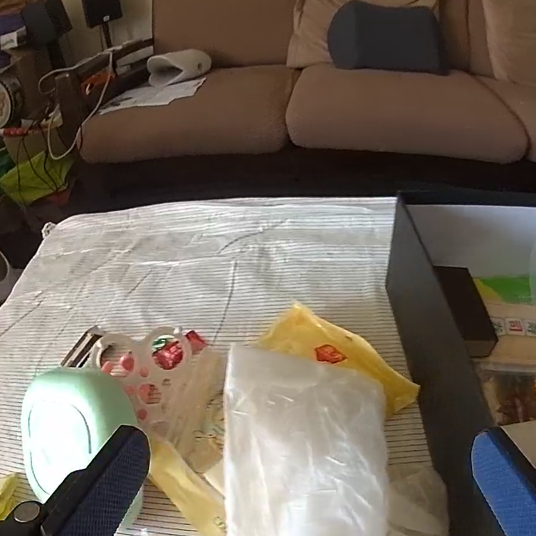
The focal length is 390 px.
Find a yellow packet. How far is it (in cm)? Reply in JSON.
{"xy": [300, 333], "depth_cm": 34.0}
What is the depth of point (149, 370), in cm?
30.2
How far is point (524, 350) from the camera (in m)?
0.337
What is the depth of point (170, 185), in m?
0.960
